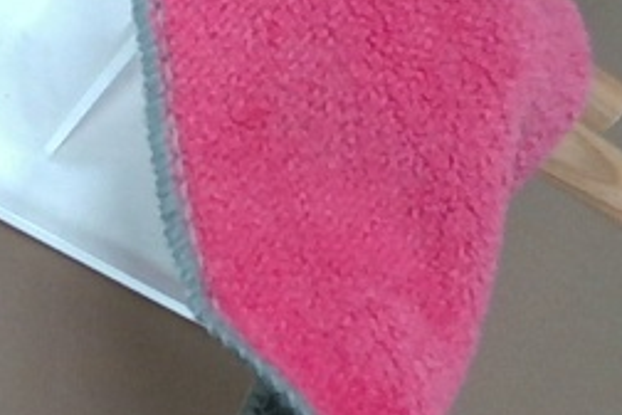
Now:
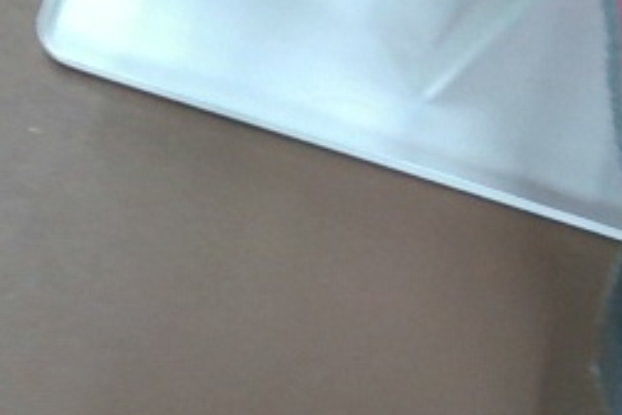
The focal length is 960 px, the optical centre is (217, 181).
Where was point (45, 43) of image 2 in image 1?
out of view
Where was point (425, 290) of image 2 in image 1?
[5, 352]
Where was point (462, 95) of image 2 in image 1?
[89, 159]
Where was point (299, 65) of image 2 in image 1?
out of view
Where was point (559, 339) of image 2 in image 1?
out of view
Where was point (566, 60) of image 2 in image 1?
hidden
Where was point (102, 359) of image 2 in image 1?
out of view
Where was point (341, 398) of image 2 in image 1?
out of view
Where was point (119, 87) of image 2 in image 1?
out of view
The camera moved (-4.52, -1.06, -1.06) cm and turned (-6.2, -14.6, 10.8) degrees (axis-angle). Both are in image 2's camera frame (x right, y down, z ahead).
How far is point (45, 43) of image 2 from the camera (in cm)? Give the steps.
Match in image 1: out of view, so can't triangulate
Estimated depth ≈ 28.6 cm
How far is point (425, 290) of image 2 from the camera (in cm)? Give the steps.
Match in image 1: (5, 352)
Lens distortion: small
Without the rotation = (5, 352) rotated by (6.2, 14.6, -10.8) degrees = (278, 257)
Parallax in x = 278 - 425 = -147 px
Pixels from centre = 278 - 217 = 61 px
Depth = (focal length × move right - pixels from centre × move ahead) / parallax = (960 × (-4.52) - 61 × (-1.06)) / (-147) = (-4339.2 - (-64.66)) / (-147) = -4274.54 / (-147) = 29.1 cm
